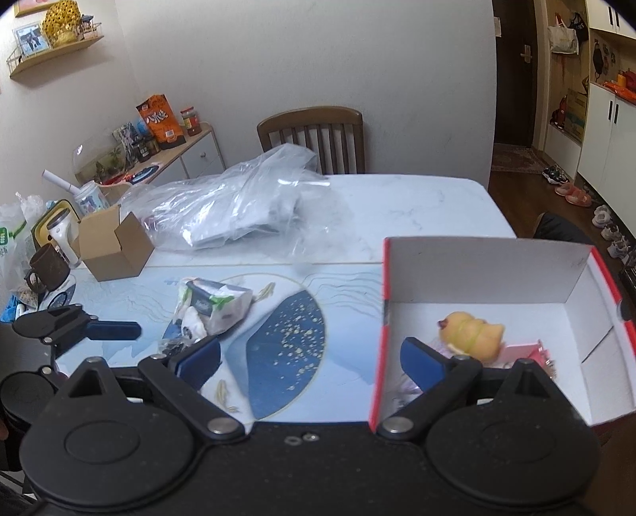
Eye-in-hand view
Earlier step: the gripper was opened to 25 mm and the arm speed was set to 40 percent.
Checking: how far is the yellow plush toy @ 473,335 from the surface at 398,336?
The estimated distance from the surface at 398,336 to the yellow plush toy @ 473,335 is 3.7 in.

Now find how far the surface at 264,23 is from the worktop @ 398,206.
The 3D distance between the worktop @ 398,206 and the surface at 264,23 comes to 39.4 in.

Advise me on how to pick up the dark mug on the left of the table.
Grip it gently by the handle or around the body and keep it upright in case there is liquid inside.

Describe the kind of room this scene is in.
A home dining area

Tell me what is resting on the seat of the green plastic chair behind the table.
The chair behind the table isn't green plastic; it is brown with a slatted back.

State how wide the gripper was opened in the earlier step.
The gripper was opened to 25 mm.

Please estimate how far the blue mat @ 286,349 lies from the tissue pack @ 217,304.
As the crow flies, the blue mat @ 286,349 to the tissue pack @ 217,304 is 4.2 in.

Find the depth of the surface at 518,230.
Relative to the camera, the surface at 518,230 sits at a depth of 59.1 in.

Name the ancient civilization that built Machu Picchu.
The Inca

